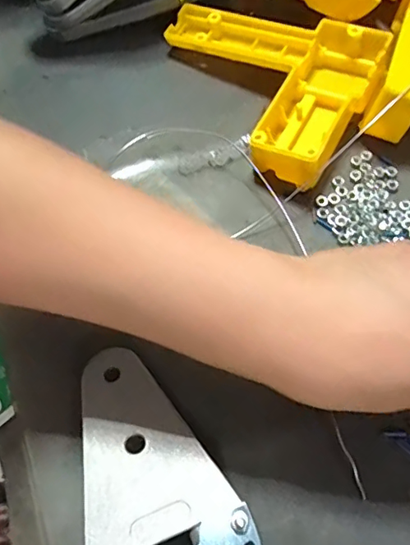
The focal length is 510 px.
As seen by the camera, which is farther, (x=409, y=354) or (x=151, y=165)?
(x=151, y=165)

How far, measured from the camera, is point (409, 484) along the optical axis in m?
0.23

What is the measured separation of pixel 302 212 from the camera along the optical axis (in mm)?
310

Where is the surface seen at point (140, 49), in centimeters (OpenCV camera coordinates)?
(-4.8, -16.4, 38.0)

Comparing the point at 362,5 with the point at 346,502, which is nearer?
the point at 346,502

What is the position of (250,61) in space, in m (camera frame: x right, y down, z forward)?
(0.032, -0.151, 0.368)

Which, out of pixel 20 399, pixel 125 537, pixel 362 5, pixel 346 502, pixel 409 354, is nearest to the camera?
pixel 409 354

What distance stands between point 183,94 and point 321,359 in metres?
0.24

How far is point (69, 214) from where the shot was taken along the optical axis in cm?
18.3

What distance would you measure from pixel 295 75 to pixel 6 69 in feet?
0.68

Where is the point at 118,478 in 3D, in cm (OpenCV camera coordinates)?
(-3.8, 9.0, 22.3)

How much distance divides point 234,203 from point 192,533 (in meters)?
0.18

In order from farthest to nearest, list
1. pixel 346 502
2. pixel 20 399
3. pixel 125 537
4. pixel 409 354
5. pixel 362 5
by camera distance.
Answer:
1. pixel 362 5
2. pixel 20 399
3. pixel 346 502
4. pixel 125 537
5. pixel 409 354

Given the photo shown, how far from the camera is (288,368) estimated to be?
189 millimetres

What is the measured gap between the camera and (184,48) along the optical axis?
37.3 cm

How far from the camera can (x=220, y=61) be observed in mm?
374

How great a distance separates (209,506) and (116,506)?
0.130ft

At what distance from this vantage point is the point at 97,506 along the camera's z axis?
0.22 m

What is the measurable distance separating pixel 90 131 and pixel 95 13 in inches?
4.01

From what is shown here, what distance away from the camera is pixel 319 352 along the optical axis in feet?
0.61

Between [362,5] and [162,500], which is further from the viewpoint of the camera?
[362,5]

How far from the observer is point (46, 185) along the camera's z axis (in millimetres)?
183

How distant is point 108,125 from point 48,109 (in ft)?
0.15
